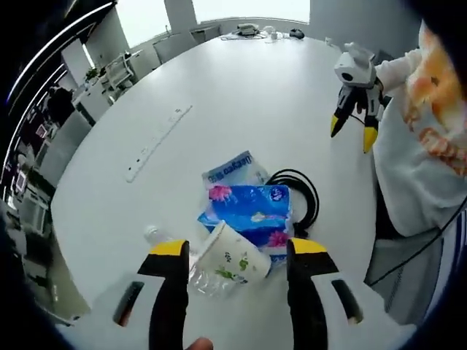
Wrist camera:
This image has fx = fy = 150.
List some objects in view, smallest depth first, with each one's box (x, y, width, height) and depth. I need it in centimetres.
- white paper cup: [196, 221, 75, 63]; 15.3 cm
- blue tissue pack: [198, 185, 93, 83]; 21.0 cm
- black coiled cable: [266, 168, 54, 70]; 26.6 cm
- blue white plastic packet: [202, 151, 67, 39]; 29.5 cm
- white power strip: [126, 105, 67, 78]; 35.6 cm

